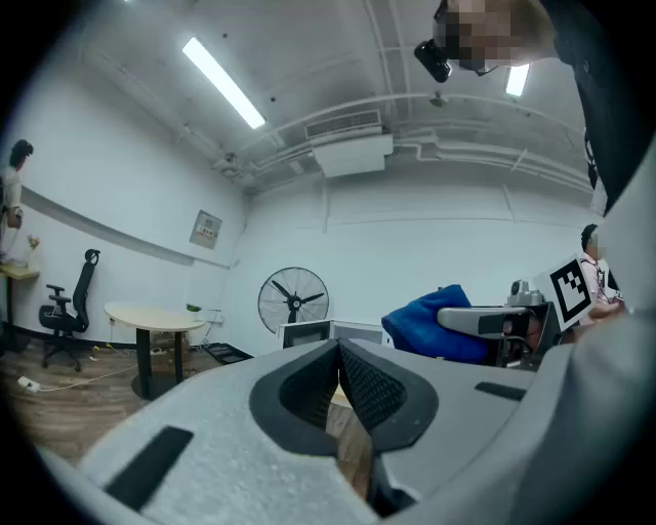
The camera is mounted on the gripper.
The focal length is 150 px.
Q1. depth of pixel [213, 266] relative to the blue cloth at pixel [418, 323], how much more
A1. Approximately 2.16 m.

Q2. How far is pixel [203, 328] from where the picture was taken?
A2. Close to 2.04 m.

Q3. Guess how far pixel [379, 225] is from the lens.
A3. 1.88 m.

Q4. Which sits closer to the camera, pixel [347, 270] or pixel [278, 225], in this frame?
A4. Pixel [347, 270] is closest.

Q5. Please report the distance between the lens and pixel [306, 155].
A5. It's 2.02 m away.

